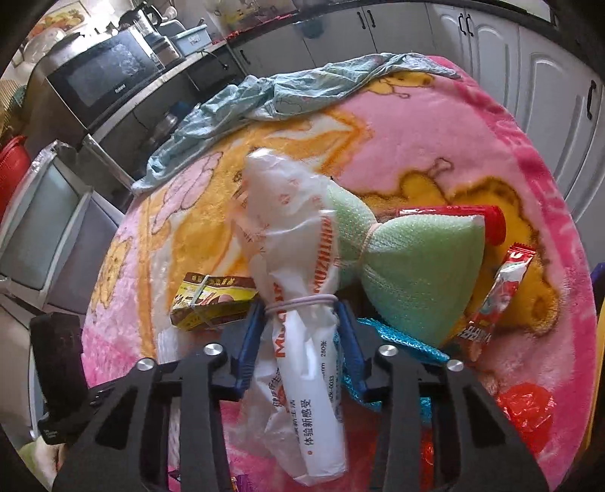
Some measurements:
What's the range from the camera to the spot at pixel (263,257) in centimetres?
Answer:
10.9
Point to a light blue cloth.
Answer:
(283,95)
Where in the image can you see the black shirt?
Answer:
No black shirt in view.
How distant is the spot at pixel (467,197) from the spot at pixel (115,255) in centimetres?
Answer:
60.1
